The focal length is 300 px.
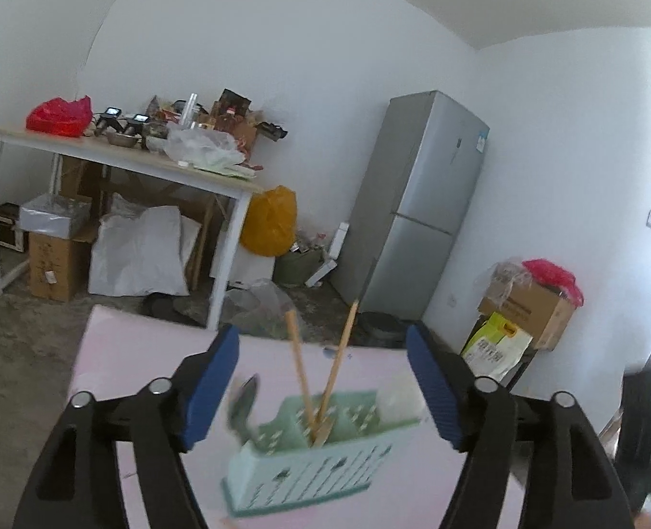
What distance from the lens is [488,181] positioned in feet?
6.11

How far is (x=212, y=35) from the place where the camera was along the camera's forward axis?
1.54 meters

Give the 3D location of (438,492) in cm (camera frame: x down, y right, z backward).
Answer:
(32.8, 16.0, -30.4)

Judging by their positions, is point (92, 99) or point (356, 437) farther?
point (92, 99)

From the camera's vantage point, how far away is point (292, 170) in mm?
2068

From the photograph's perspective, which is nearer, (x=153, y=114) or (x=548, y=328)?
(x=548, y=328)

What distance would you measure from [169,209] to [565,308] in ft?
6.58

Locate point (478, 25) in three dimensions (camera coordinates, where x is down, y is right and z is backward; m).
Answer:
(-2.140, 1.395, -1.729)

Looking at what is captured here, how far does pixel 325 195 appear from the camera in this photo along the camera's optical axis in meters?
2.20

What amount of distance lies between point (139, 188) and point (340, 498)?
1.83 m

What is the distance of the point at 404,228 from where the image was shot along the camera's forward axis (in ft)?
6.07

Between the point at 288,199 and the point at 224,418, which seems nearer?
the point at 224,418

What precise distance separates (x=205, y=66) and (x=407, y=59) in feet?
5.37

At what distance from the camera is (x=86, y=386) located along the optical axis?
0.887ft

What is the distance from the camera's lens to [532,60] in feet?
4.79

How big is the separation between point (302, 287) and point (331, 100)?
141.9 centimetres

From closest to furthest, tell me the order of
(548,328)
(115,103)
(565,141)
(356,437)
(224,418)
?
1. (356,437)
2. (224,418)
3. (548,328)
4. (565,141)
5. (115,103)

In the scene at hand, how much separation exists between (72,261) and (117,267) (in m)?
0.25

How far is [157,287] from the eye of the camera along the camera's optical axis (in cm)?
131.7

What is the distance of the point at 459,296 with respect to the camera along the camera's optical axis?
196.0 cm

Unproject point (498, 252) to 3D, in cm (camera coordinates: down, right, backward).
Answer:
(-7.4, 114.4, -171.4)

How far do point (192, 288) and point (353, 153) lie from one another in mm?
1518

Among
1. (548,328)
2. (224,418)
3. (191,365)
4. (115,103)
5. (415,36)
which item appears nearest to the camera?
(191,365)
